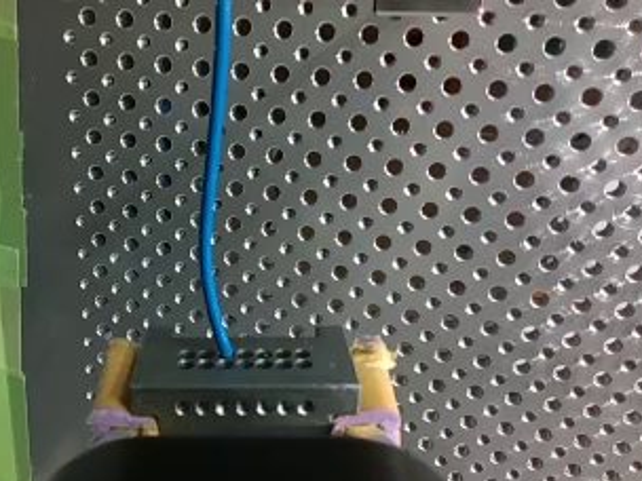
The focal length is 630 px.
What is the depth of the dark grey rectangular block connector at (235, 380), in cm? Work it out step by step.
Physical size ≈ 3.9 cm
Edges: (131, 380), (357, 380)
Apparent size = 357 − 131 = 226 px
Depth = focal length × physical size / apparent size = 630 × 3.9 / 226 = 10.9 cm
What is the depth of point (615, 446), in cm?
34.5
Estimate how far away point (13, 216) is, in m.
0.37
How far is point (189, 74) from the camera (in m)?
0.32
